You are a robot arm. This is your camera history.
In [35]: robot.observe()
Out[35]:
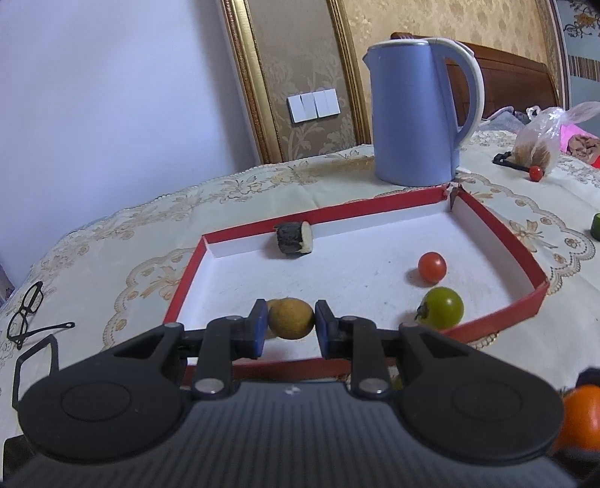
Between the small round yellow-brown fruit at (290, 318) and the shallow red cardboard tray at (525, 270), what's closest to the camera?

small round yellow-brown fruit

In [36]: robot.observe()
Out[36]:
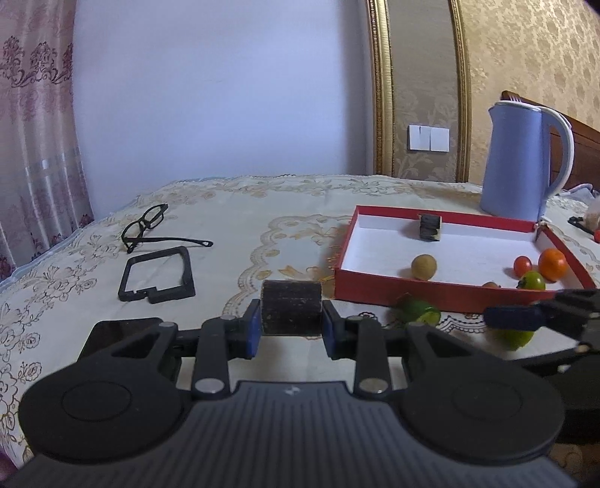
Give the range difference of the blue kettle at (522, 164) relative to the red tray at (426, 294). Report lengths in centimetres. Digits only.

14.4

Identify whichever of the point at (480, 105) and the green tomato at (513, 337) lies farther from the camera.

point at (480, 105)

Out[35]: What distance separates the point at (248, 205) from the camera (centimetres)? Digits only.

46.3

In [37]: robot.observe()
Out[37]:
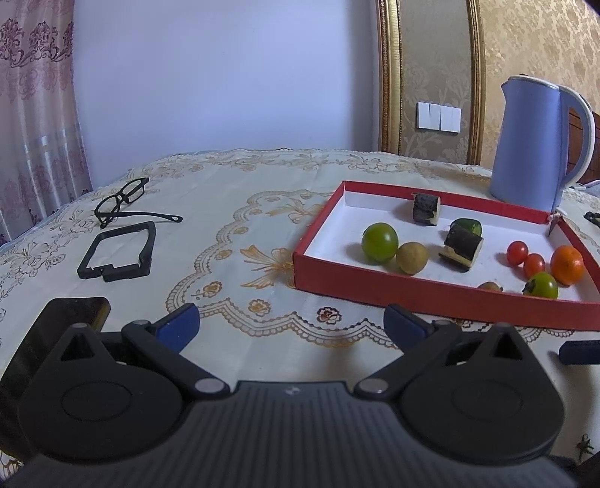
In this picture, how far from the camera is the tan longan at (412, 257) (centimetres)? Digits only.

22.0

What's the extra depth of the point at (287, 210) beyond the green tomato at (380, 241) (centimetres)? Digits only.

12.6

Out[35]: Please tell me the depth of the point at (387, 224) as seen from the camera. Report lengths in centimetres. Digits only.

32.0

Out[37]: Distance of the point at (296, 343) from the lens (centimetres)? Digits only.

17.7

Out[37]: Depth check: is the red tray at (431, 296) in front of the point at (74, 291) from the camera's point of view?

yes

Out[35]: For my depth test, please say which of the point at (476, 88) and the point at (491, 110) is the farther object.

point at (491, 110)

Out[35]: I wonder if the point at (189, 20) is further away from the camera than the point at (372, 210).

yes

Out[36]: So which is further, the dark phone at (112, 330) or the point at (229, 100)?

point at (229, 100)

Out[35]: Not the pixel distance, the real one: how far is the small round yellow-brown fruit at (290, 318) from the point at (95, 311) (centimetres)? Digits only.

30.8

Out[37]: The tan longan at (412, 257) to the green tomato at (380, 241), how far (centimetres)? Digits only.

3.2

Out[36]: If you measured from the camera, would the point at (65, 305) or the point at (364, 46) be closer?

point at (65, 305)

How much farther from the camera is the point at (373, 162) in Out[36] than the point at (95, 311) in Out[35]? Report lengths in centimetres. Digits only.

64.3

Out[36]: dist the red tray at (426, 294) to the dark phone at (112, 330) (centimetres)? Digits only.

29.2

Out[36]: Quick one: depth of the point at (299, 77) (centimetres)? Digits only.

89.0

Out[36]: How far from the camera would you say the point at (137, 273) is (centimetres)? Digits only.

32.2

